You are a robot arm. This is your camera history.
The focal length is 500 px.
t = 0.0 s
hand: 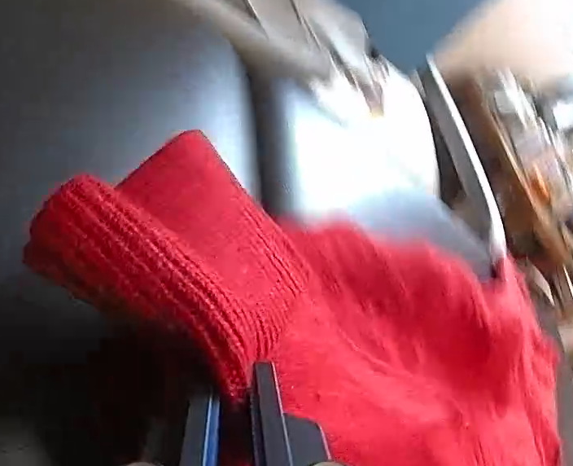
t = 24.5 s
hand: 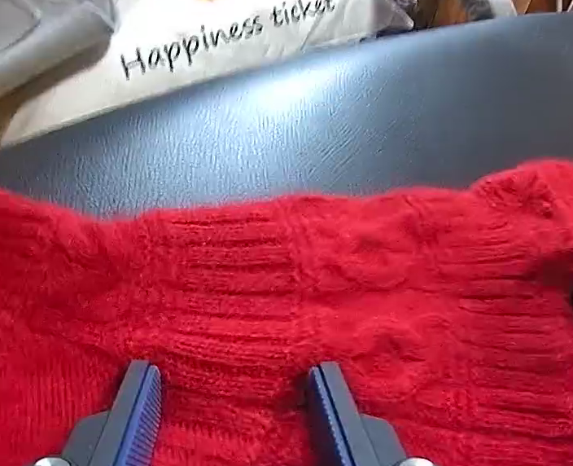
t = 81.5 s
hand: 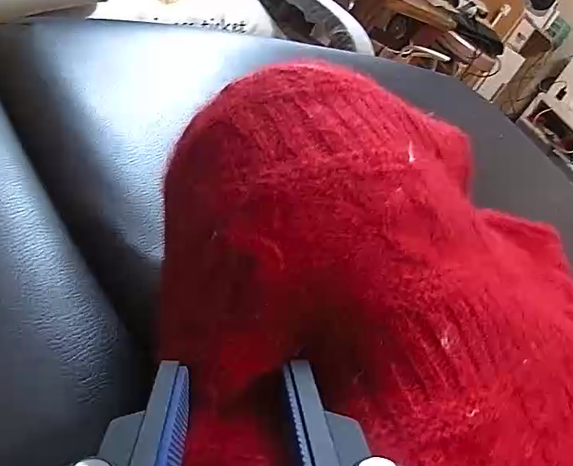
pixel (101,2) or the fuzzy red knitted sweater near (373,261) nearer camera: fuzzy red knitted sweater near (373,261)
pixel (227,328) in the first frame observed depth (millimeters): 116
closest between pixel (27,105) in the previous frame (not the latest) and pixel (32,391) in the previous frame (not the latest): pixel (32,391) in the previous frame (not the latest)
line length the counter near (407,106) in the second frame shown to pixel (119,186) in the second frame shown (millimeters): 150
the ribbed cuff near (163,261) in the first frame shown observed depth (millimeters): 116
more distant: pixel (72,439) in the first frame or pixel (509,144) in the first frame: pixel (509,144) in the first frame
